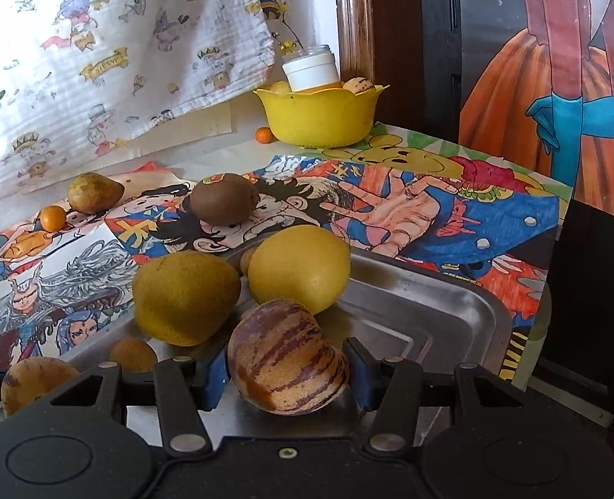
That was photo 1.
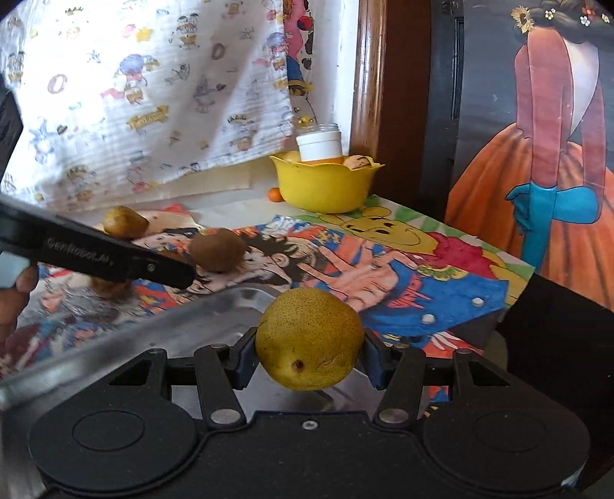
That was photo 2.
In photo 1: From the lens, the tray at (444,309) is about 201mm away.
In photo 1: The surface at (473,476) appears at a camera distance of 42mm.
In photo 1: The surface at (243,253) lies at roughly 259mm from the camera.
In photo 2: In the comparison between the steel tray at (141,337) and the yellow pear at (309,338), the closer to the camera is the yellow pear.
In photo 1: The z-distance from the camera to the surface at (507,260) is 232mm.
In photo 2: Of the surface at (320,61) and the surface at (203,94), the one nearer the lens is the surface at (203,94).
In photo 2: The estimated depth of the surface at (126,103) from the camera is 315mm.
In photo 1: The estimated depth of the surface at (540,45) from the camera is 489mm.
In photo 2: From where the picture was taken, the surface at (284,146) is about 557mm away.
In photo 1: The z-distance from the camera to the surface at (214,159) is 525mm.
